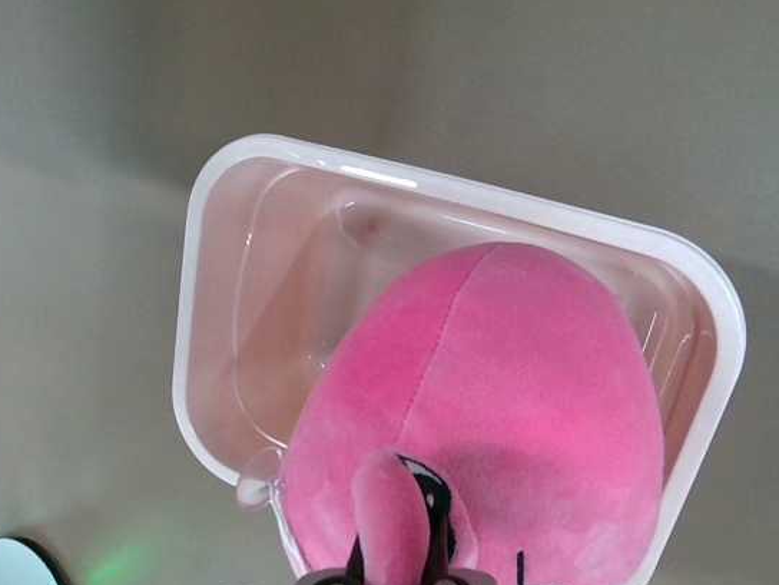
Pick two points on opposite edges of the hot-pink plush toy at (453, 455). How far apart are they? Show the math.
Physical span ≈ 14.0 cm
Edge pixels: (289, 523), (648, 375)
Apparent span = sqrt((648 - 289)^2 + (523 - 375)^2) = 388 px
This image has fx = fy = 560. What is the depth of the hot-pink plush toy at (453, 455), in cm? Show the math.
Distance from the camera = focal length * physical span / apparent span = 560 * 14.0 / 388 = 20.2 cm
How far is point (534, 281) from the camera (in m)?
0.211
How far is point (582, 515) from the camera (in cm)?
18.7
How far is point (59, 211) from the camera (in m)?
0.573
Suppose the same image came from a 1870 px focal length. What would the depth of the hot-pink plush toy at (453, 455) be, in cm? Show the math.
Distance from the camera = focal length * physical span / apparent span = 1870 * 14.0 / 388 = 67.5 cm
